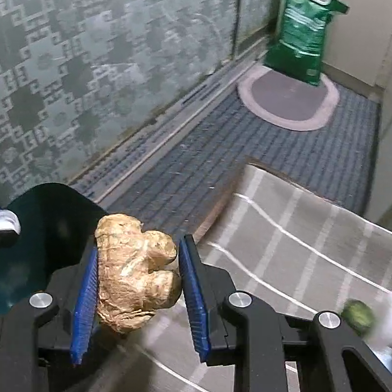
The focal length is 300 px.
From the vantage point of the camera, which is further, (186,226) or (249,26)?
(249,26)

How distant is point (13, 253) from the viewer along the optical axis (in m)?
0.427

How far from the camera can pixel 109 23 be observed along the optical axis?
0.451 m

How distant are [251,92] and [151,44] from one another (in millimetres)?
606

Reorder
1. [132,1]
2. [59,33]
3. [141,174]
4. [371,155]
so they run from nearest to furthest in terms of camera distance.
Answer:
[59,33]
[132,1]
[141,174]
[371,155]

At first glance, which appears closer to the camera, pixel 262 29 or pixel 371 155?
pixel 371 155

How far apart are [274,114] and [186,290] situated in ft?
3.395

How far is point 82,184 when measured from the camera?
2.049 feet

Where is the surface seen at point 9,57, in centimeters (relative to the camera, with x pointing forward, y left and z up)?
(32.5, 25.2, 18.9)

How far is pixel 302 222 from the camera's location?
0.694ft

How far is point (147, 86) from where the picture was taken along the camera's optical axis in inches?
25.93

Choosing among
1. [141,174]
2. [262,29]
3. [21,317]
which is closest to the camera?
[21,317]

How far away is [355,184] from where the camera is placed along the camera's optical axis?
87.3 centimetres

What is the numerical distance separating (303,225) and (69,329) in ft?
0.591

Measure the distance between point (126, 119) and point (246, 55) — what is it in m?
0.713

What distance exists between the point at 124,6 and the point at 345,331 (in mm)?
565

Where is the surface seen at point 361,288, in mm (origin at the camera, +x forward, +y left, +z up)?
(190, -124, -69)

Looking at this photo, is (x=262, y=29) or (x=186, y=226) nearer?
(x=186, y=226)

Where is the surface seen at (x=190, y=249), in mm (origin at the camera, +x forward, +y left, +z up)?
(111, 1, -20)

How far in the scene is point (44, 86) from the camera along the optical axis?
41.0cm

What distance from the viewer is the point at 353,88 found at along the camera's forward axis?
1.242m

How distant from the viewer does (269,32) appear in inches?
51.04

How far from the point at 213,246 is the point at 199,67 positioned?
0.767m
